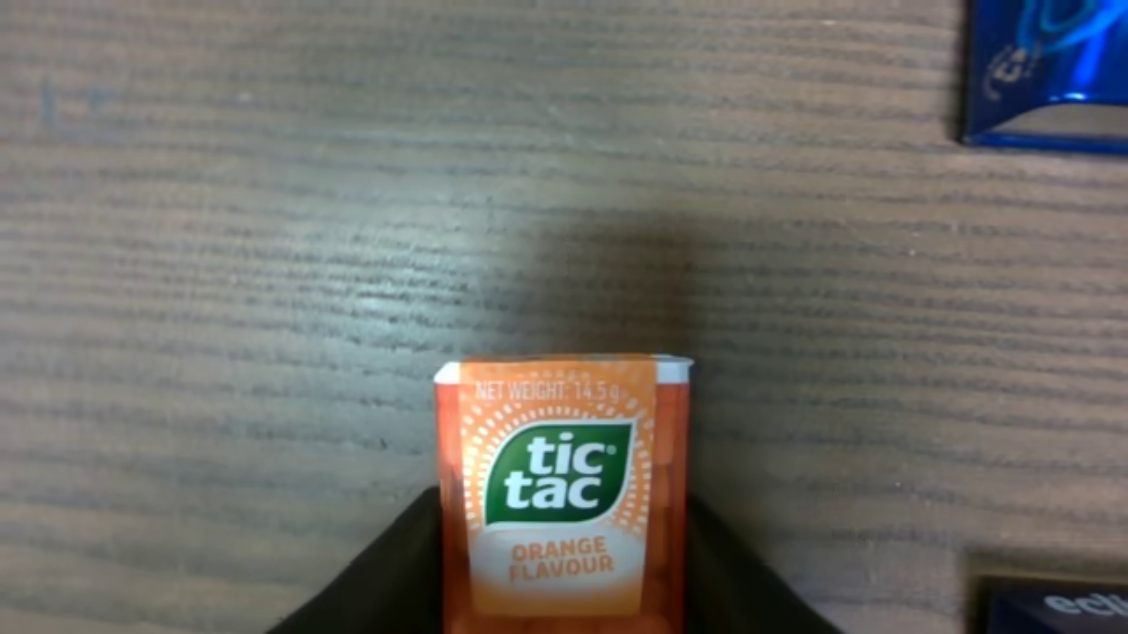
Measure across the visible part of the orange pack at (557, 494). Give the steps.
Physical size: about 3.2 cm
Edges: (441, 494), (684, 494)
Size in pixels = 684 - 441 = 243 px
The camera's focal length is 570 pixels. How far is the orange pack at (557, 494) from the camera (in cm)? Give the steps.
Depth = focal length * physical size / size in pixels = 570 * 3.2 / 243 = 7.5 cm
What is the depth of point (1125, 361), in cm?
10.2
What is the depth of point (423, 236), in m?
0.10
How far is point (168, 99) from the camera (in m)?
0.10
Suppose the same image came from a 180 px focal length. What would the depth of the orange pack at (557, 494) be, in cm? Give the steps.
Depth = focal length * physical size / size in pixels = 180 * 3.2 / 243 = 2.4 cm
